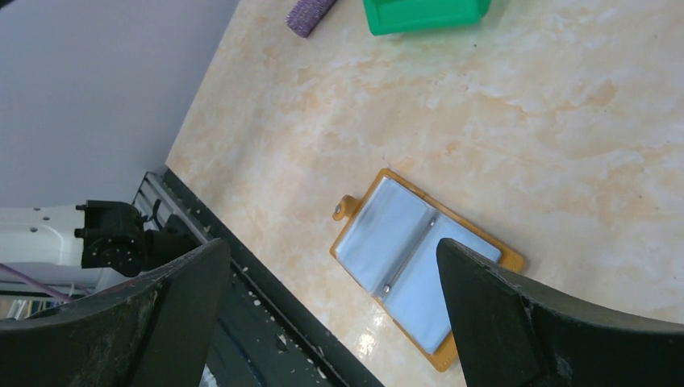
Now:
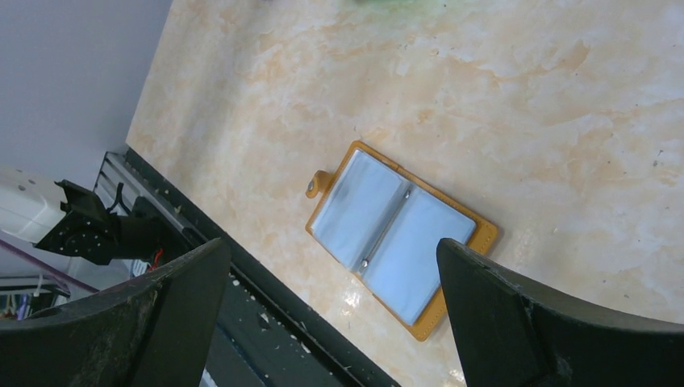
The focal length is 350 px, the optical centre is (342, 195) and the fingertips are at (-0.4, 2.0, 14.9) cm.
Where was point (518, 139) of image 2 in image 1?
[545, 172]
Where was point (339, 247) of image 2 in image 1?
[362, 272]
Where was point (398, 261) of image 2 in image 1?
[420, 288]
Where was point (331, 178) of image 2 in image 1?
[357, 203]
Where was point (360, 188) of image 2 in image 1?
[386, 213]
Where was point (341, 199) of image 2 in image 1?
[367, 224]
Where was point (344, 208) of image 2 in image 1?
[369, 233]
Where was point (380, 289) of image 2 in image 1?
[401, 315]
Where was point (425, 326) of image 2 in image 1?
[446, 355]
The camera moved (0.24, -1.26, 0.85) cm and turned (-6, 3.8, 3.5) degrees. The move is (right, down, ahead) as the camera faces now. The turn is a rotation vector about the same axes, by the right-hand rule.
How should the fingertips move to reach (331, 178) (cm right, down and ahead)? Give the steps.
Match in image 1: (357, 203)
Lens distortion: small
Without the rotation = (357, 203) rotated by (6, -3.8, -3.5) degrees = (333, 166)
Disparity in y = 166 - 178 = -12 px
Pixels from centre = 166 - 195 = -29 px
Depth = (focal length * move down - pixels from centre * move ahead) / disparity = (350 * (-1.26) - (-29) * 0.85) / (-12) = (-441 - (-24.65)) / (-12) = -416.35 / (-12) = 34.7 cm
Right of the camera = (x - centre x) * depth / focal length = (331 - 342) * 34.7 / 350 = -1.1 cm
Down from the camera = (y - centre y) * depth / focal length = (178 - 195) * 34.7 / 350 = -1.7 cm
Offset = (right, down, depth) - fingertips = (-1.1, -1.7, 34.7) - (-0.4, 2.0, 14.9) = (-0.7, -3.7, 19.8) cm
Between the fingers? no
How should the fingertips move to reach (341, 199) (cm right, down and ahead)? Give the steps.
Match in image 1: (367, 224)
Lens distortion: small
Without the rotation = (367, 224) rotated by (6, -3.8, -3.5) degrees = (344, 186)
Disparity in y = 186 - 199 = -13 px
Pixels from centre = 186 - 195 = -9 px
Depth = (focal length * move down - pixels from centre * move ahead) / disparity = (350 * (-1.26) - (-9) * 0.85) / (-13) = (-441 - (-7.65)) / (-13) = -433.35 / (-13) = 33.3 cm
Right of the camera = (x - centre x) * depth / focal length = (341 - 342) * 33.3 / 350 = -0.1 cm
Down from the camera = (y - centre y) * depth / focal length = (199 - 195) * 33.3 / 350 = 0.4 cm
Offset = (right, down, depth) - fingertips = (-0.1, 0.4, 33.3) - (-0.4, 2.0, 14.9) = (0.3, -1.6, 18.4) cm
Between the fingers? no
